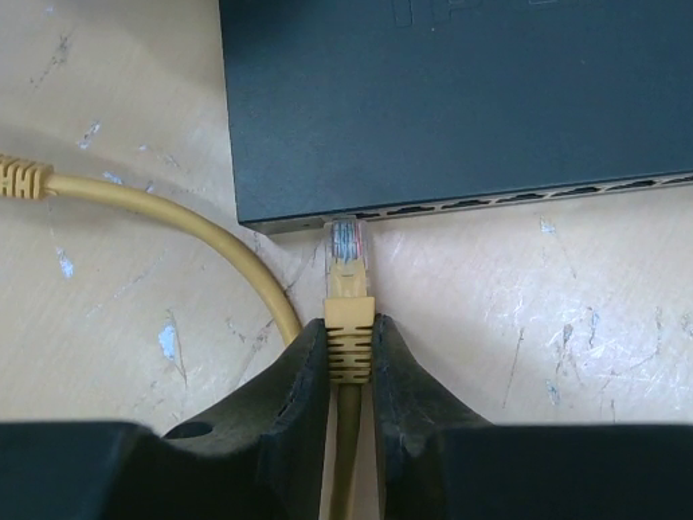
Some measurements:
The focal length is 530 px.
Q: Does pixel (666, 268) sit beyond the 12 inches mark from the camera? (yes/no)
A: No
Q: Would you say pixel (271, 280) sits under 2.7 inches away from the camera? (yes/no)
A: No
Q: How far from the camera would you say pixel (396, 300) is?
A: Approximately 5.8 inches
